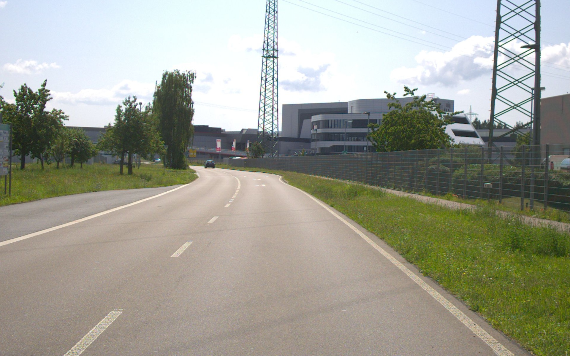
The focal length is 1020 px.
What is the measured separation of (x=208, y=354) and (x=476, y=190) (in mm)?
31801

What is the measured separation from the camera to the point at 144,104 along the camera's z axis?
2963 inches

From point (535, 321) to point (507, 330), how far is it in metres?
0.49

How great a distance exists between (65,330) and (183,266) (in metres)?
5.52

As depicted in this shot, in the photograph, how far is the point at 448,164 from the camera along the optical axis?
144ft

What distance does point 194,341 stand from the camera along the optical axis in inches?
336

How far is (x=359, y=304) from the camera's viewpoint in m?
10.9

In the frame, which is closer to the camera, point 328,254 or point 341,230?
point 328,254

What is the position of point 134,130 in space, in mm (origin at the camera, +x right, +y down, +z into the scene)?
(-10881, -3226, 74272)

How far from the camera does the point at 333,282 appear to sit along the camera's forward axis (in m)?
12.8

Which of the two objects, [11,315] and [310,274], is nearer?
[11,315]

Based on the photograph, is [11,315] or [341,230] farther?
[341,230]

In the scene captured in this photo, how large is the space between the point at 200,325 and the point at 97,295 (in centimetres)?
240

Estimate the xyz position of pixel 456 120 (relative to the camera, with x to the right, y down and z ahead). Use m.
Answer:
(11.24, -3.51, 65.84)

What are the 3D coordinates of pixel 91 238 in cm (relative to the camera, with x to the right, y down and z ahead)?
(-363, 121, 1926)

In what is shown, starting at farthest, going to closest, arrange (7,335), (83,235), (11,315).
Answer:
(83,235), (11,315), (7,335)

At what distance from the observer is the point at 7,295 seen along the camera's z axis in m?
11.3

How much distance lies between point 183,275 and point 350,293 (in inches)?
103

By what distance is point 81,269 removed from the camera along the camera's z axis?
1404 centimetres

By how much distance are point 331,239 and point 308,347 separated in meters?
11.4

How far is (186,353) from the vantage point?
26.3 feet

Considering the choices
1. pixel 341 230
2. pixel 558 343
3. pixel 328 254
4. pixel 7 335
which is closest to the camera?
pixel 558 343

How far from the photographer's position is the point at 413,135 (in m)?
61.0
